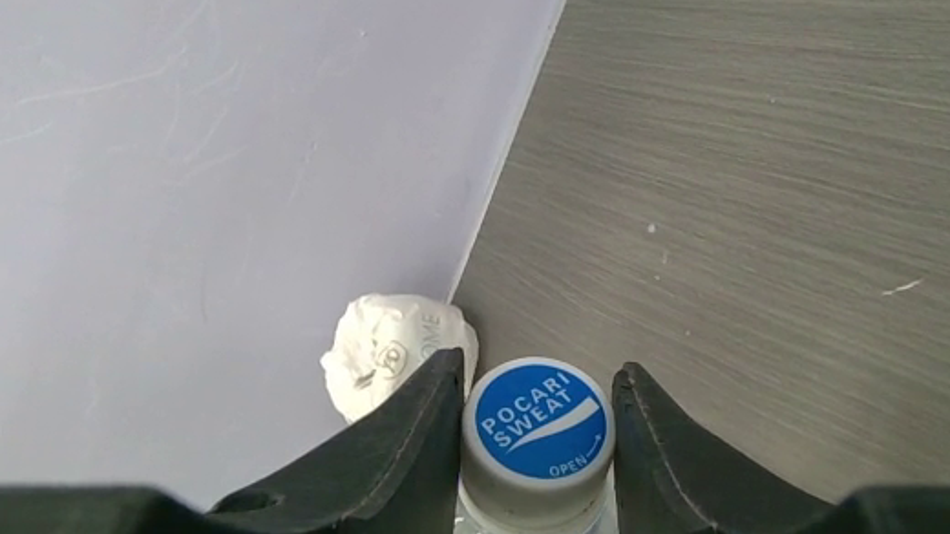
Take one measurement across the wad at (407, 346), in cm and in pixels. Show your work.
Physical span ≈ 15.4 cm
Edges: (322, 368), (473, 330)
Span in pixels = sqrt((473 - 322)^2 + (368 - 330)^2) = 156 px
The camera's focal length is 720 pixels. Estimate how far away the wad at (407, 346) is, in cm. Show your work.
Depth = focal length * physical span / span in pixels = 720 * 15.4 / 156 = 71.1 cm
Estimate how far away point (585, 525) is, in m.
0.13
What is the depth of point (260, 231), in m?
0.69
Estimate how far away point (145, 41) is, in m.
0.57
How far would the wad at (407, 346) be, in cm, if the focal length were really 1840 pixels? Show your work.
Depth = focal length * physical span / span in pixels = 1840 * 15.4 / 156 = 181.6 cm
